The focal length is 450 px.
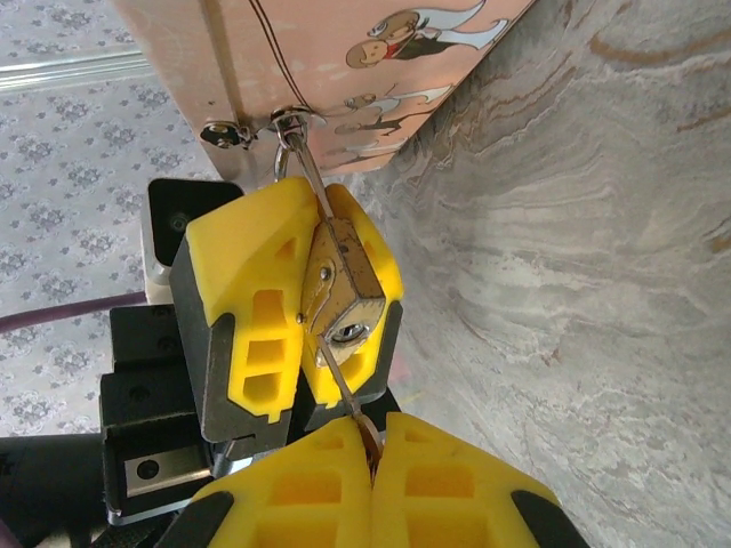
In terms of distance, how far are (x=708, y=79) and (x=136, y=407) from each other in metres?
0.159

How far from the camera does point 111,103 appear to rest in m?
0.724

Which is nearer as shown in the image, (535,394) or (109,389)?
(109,389)

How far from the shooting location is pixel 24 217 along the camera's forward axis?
0.680 m

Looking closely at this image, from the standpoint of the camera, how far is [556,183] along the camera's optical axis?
119 millimetres

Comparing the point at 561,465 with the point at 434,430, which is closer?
the point at 434,430

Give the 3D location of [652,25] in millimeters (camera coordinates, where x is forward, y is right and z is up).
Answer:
(81, 52, 46)

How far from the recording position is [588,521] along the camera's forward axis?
142 millimetres

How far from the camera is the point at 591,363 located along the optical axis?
0.123m

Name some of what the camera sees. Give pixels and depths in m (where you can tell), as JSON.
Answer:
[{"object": "single key", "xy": [344, 383]}, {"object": "single padlock", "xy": [345, 280], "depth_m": 0.094}]

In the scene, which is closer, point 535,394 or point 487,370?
point 535,394

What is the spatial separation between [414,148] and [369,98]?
9.2cm

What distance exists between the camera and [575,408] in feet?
0.444

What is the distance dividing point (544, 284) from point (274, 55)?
98mm

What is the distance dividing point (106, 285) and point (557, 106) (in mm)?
729

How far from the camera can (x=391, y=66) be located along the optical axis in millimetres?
116

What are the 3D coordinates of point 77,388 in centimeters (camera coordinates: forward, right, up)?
(65.3, -43.0, -17.0)

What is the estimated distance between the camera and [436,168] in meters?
0.196
